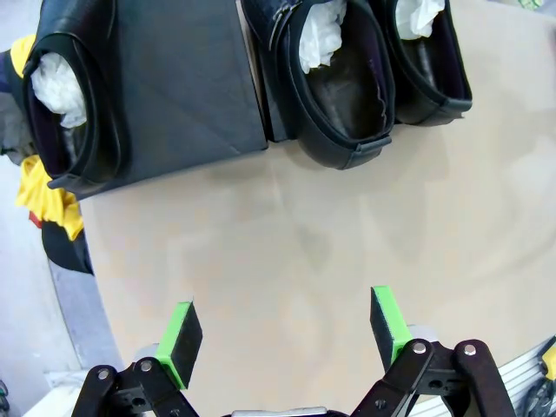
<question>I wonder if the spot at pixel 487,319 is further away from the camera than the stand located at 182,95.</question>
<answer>Yes</answer>
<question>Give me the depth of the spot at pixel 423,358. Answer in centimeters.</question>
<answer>8.4 cm</answer>
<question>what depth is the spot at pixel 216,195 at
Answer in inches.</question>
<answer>14.0 in</answer>
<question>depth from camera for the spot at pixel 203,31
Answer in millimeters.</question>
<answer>257 mm</answer>
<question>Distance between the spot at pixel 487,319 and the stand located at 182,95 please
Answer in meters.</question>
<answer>0.486 m</answer>
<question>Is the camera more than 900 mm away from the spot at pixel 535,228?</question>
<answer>No</answer>
